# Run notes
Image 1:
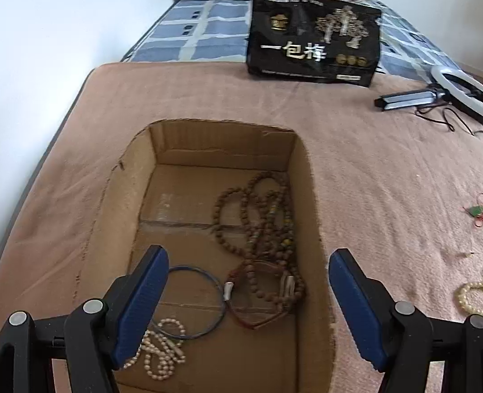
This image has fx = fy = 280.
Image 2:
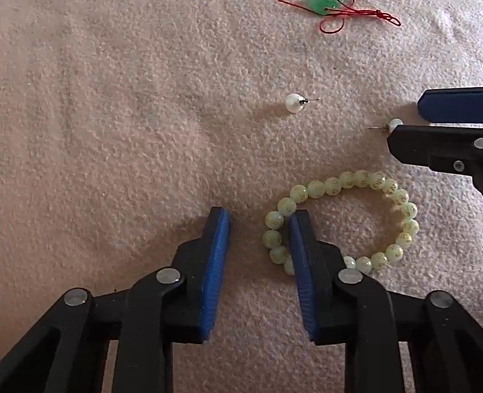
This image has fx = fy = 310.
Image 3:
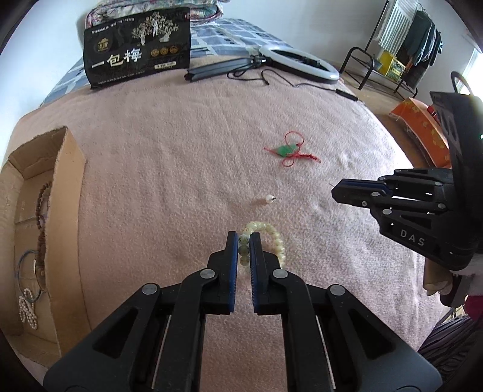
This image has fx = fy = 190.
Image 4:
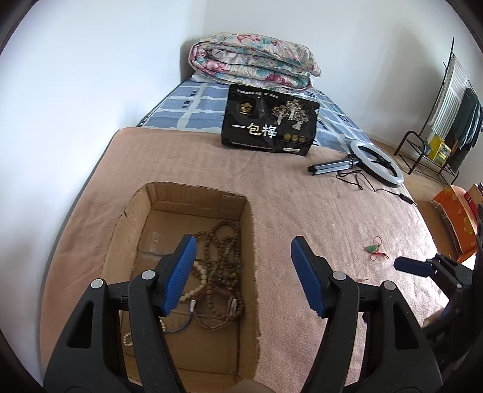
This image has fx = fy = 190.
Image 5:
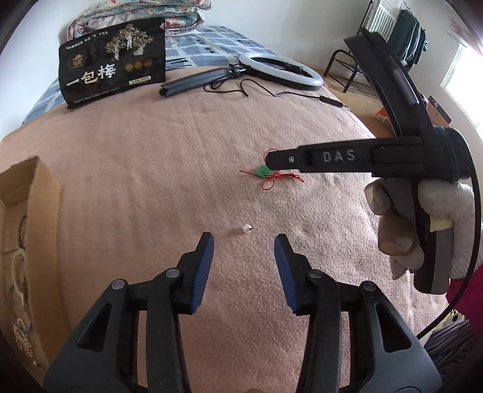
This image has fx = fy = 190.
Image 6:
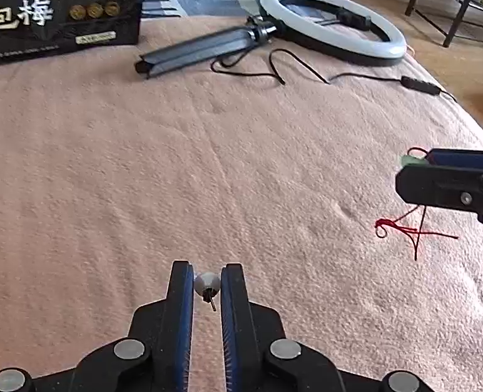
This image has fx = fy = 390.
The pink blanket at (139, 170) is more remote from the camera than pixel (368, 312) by 40 millimeters.
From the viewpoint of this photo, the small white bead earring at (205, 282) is 136 millimeters away.
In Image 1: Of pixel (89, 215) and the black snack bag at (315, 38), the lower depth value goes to pixel (89, 215).
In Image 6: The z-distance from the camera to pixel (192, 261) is 265 millimeters.
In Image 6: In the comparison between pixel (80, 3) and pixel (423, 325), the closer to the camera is pixel (423, 325).
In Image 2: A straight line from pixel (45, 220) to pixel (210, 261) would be 85 millimeters long.
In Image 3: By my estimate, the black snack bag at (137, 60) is 267 millimeters from the camera.
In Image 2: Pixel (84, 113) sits 132 millimeters from the camera.
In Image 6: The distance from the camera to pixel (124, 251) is 258 millimeters.
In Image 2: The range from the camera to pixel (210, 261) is 90 millimeters.
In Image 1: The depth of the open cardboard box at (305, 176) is 249 millimeters.
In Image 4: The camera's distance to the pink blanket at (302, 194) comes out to 383 millimeters.
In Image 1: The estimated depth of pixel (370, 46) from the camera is 401 millimeters.
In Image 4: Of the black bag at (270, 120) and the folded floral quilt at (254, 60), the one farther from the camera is the folded floral quilt.
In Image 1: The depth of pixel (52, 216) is 270 millimeters.
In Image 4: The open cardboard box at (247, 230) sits 250 millimeters from the camera.
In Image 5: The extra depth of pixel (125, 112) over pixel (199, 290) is 176 millimeters.
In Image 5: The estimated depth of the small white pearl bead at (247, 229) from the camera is 181 millimeters.
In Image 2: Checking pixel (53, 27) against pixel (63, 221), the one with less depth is pixel (63, 221).
